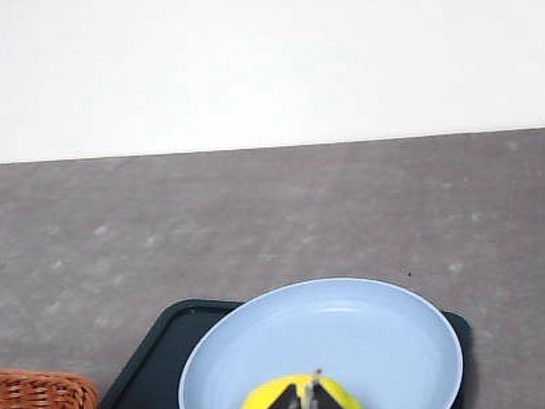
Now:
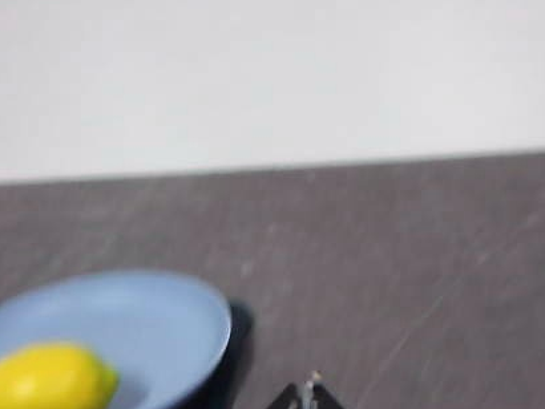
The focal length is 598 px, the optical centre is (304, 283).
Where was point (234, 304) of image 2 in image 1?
[449, 313]
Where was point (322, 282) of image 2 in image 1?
[542, 290]
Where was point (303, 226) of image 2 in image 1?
[511, 214]
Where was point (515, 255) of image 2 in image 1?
out of view
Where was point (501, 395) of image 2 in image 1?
out of view
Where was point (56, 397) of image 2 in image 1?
out of view
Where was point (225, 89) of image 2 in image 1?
[422, 53]
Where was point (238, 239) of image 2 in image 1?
[441, 229]
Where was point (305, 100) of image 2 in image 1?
[511, 60]
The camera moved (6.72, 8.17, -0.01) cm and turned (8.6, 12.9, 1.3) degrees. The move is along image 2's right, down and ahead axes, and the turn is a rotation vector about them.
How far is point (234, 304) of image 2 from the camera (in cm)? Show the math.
Match in image 1: (449, 313)
Lens distortion: small
Corrected for the turn = (449, 313) rotated by (-8.6, -12.9, -1.3) degrees = (314, 401)
Shift in y = 401 − 304 = 97 px
Pixels from centre = 401 − 283 = 118 px
Depth = (focal length × move down − pixels from centre × move ahead) ÷ shift = (598 × 8.17 − 118 × (-0.01)) ÷ 97 = (4885.66 − (-1.18)) ÷ 97 = 4886.84 ÷ 97 = 50.4 cm
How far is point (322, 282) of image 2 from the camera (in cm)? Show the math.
Match in image 1: (542, 290)
Lens distortion: small
Corrected for the turn = (542, 290) rotated by (-8.6, -12.9, -1.3) degrees = (399, 374)
Shift in y = 374 − 282 = 92 px
Pixels from centre = 374 − 283 = 91 px
Depth = (focal length × move down − pixels from centre × move ahead) ÷ shift = (598 × 8.17 − 91 × (-0.01)) ÷ 92 = (4885.66 − (-0.91)) ÷ 92 = 4886.57 ÷ 92 = 53.1 cm
